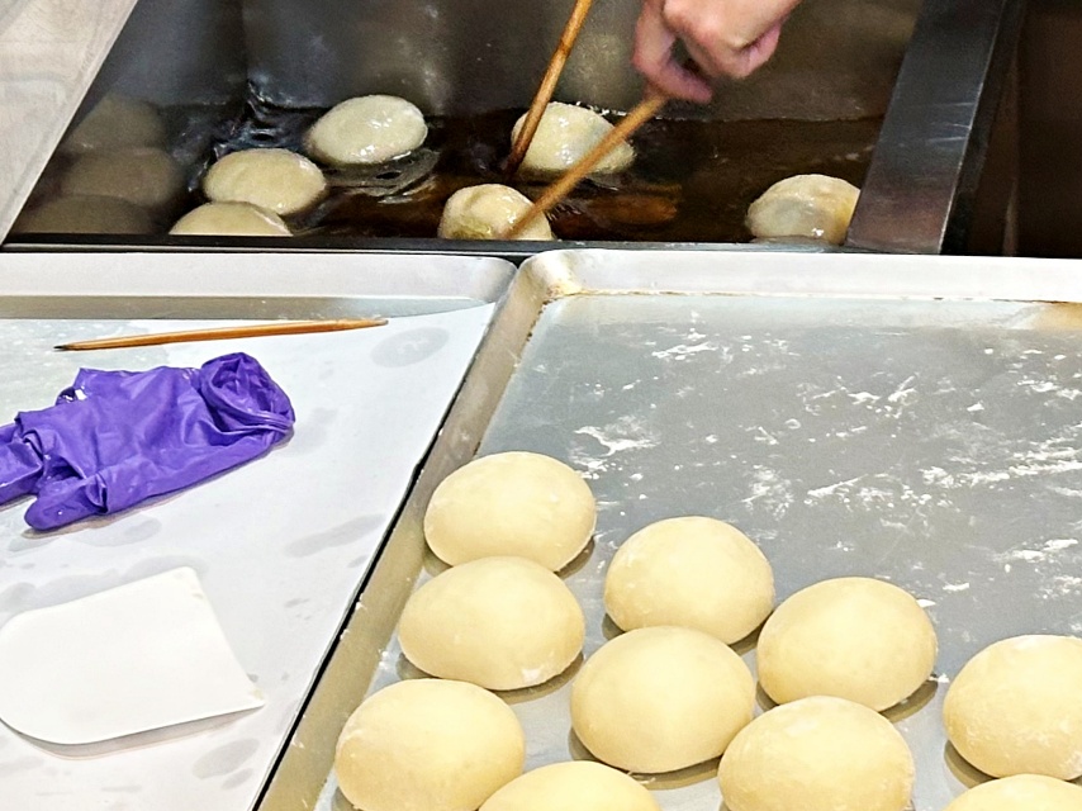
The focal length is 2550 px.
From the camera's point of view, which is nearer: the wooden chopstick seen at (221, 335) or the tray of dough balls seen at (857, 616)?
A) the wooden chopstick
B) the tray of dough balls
B)
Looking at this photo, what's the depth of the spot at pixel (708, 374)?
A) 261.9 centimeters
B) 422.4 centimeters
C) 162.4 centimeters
C)
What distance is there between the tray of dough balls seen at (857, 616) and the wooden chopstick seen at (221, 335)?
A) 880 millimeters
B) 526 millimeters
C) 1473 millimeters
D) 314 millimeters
B)
